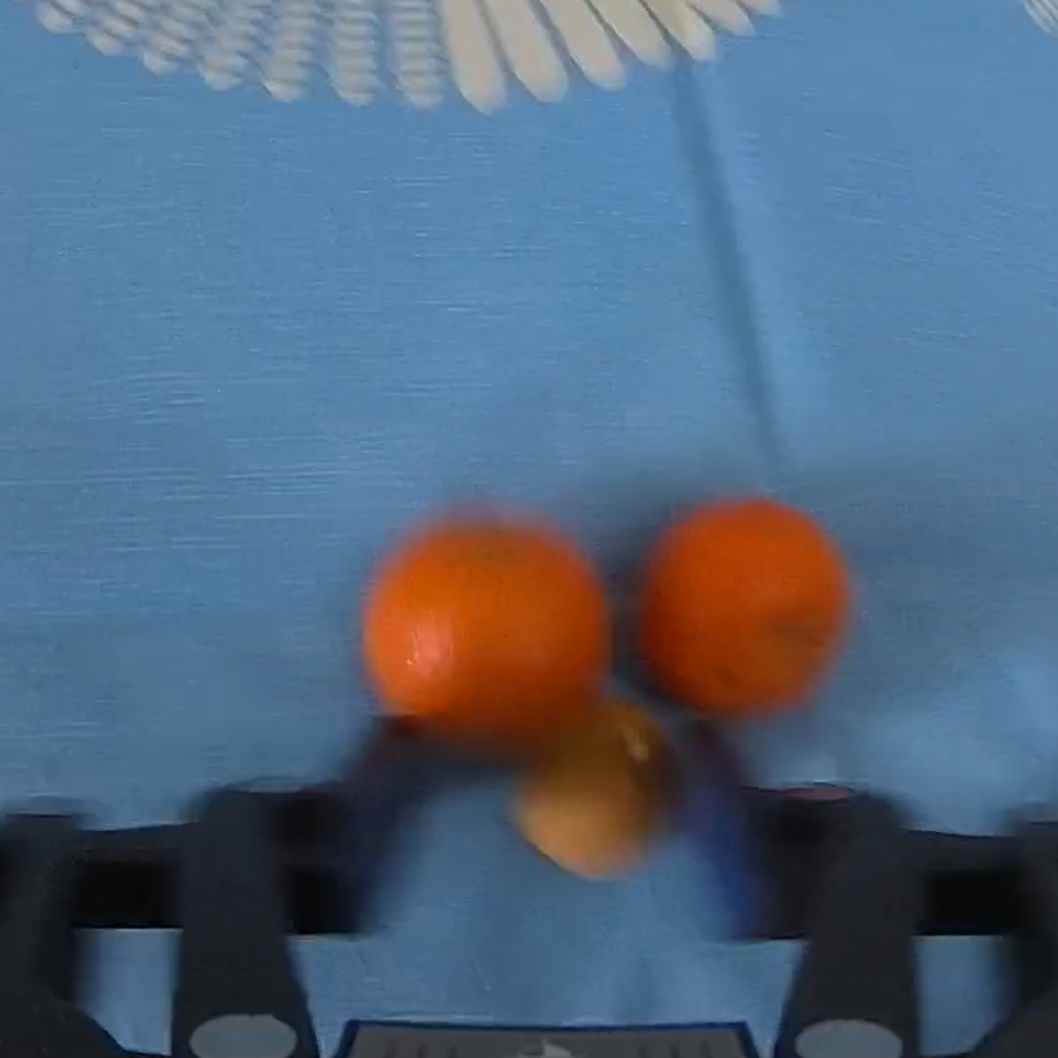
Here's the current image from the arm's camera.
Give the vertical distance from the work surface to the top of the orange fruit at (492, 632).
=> Its top is 2.5 cm up.
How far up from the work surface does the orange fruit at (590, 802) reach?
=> It stands 1.9 cm high.
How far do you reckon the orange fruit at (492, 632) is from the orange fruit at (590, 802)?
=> Roughly 3.0 cm.
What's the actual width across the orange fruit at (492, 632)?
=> The orange fruit at (492, 632): about 3.7 cm.
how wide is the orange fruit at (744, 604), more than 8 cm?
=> no
